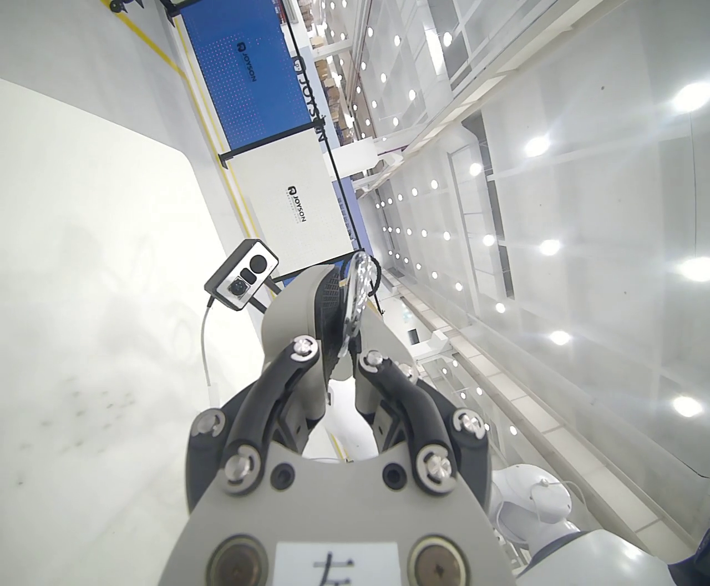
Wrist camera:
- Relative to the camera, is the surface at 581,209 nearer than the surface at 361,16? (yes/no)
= yes
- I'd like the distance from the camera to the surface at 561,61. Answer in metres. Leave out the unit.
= 4.66
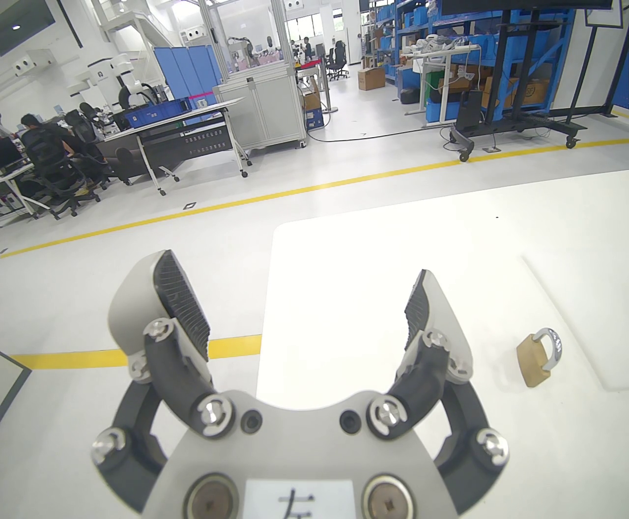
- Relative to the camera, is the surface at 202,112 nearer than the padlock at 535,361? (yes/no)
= no
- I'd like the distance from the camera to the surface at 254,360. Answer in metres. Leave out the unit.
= 1.10
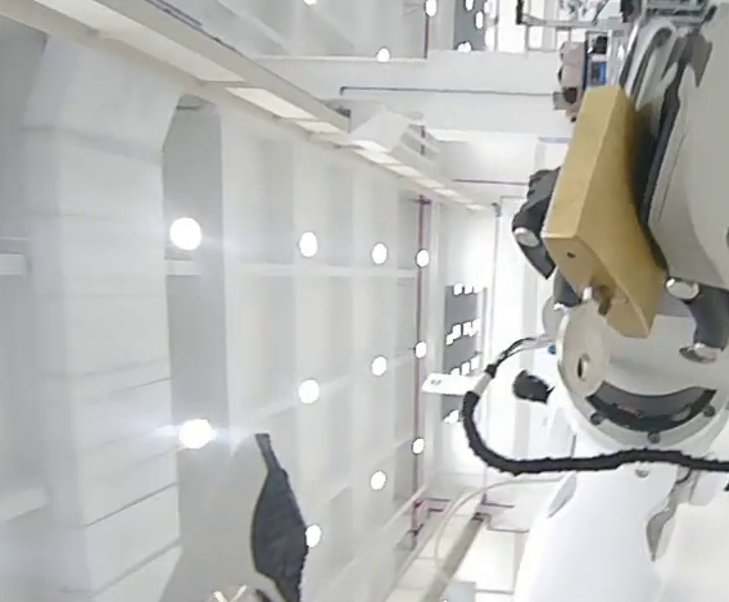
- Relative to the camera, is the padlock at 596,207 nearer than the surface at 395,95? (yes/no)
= yes
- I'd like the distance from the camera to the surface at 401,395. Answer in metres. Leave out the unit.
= 6.65
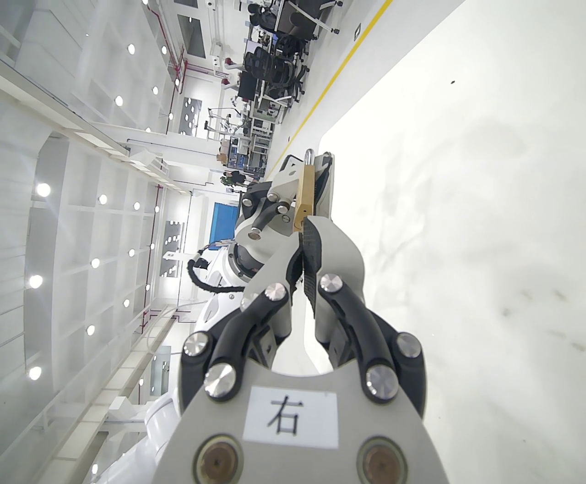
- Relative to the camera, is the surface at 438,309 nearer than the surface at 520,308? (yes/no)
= no
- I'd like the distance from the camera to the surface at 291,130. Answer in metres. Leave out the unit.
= 4.42
